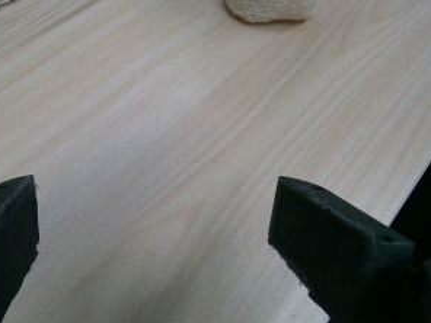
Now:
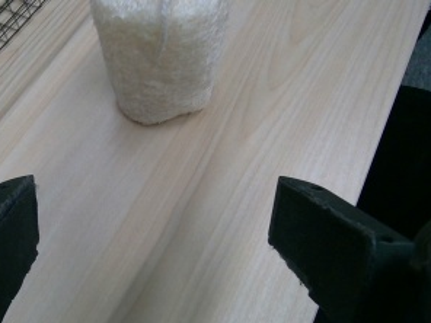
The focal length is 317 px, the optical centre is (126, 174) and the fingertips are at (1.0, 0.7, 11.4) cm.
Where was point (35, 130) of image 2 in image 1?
[141, 8]
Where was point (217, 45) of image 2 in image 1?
out of view
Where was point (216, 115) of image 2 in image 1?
[316, 30]
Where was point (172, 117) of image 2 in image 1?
[275, 19]
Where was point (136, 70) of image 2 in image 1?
out of view
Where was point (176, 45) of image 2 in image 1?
out of view
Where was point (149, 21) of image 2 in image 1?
out of view
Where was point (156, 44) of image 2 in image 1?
out of view
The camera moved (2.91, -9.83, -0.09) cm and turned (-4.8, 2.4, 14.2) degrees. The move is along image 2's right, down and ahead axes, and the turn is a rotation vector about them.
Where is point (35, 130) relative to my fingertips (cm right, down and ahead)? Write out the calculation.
In image 1: (141, 8)
Lens distortion: small
Without the rotation = (141, 8) rotated by (4.8, -2.4, -14.2) degrees = (82, -24)
Shift in y = -24 - 130 = -154 px
Pixels from centre = -24 - 174 = -198 px
Depth = (focal length * move down - pixels from centre * move ahead) / shift = (317 * (-9.83) - (-198) * (-0.09)) / (-154) = (-3116.11 - 17.82) / (-154) = -3133.93 / (-154) = 20.4 cm
Right of the camera = (x - centre x) * depth / focal length = (35 - 126) * 20.4 / 317 = -5.9 cm
Down from the camera = (y - centre y) * depth / focal length = (130 - 174) * 20.4 / 317 = -2.8 cm
From the fingertips = (right, down, depth) - fingertips = (-5.9, -2.8, 20.4) - (1.0, 0.7, 11.4) = (-6.9, -3.5, 9.0) cm
Between the fingers? no
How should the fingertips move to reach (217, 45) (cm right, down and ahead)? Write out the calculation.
In image 1: out of view, so can't triangulate
Estimated depth ~ 14.5 cm
Right of the camera = (x - centre x) * depth / focal length = (217 - 126) * 14.5 / 317 = 4.2 cm
Down from the camera = (y - centre y) * depth / focal length = (45 - 174) * 14.5 / 317 = -5.9 cm
From the fingertips = (right, down, depth) - fingertips = (4.2, -5.9, 14.5) - (1.0, 0.7, 11.4) = (3.2, -6.6, 3.1) cm
Between the fingers? no
